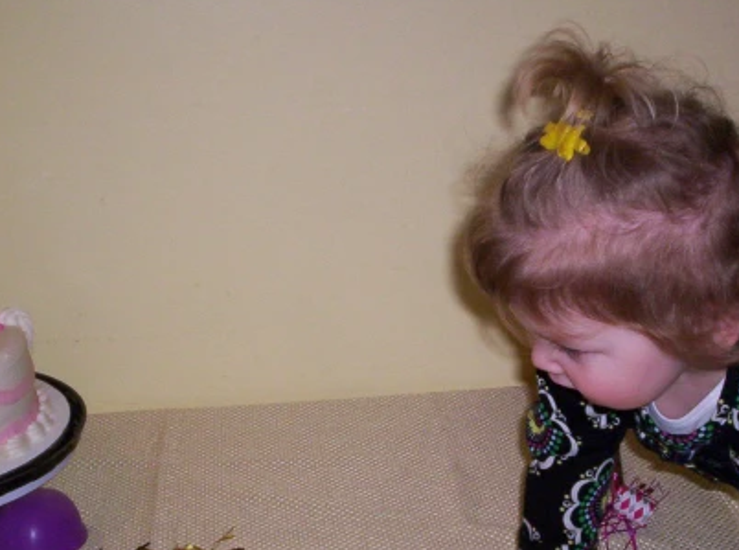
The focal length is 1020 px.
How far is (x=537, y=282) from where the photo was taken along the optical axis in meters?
0.67

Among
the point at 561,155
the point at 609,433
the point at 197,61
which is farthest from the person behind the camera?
the point at 197,61

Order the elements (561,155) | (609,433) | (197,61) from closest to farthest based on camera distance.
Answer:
(561,155)
(609,433)
(197,61)

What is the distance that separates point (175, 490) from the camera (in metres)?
0.99

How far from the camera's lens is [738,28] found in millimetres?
1058

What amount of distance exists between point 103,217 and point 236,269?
0.48 feet

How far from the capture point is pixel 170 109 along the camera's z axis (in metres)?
1.04

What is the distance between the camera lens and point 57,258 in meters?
1.08

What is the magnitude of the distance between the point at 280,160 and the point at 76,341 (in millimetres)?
299

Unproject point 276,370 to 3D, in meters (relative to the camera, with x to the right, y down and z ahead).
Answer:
(-0.10, 0.11, 1.15)

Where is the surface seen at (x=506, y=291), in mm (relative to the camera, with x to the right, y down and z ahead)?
(93, 11, 688)

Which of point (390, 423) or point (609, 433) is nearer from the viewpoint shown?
point (609, 433)

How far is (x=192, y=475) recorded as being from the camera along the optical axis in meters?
1.01

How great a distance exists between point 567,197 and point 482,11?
1.45ft

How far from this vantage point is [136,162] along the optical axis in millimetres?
1057

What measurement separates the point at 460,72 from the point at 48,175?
43 centimetres

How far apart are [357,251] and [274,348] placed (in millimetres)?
146

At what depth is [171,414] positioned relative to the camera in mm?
1133

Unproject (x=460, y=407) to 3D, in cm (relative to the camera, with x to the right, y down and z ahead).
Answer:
(10, 15, 113)

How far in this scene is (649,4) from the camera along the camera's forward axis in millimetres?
1048

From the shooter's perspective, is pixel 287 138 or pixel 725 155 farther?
pixel 287 138

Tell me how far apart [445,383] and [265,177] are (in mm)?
319

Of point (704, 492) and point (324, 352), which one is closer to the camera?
point (704, 492)
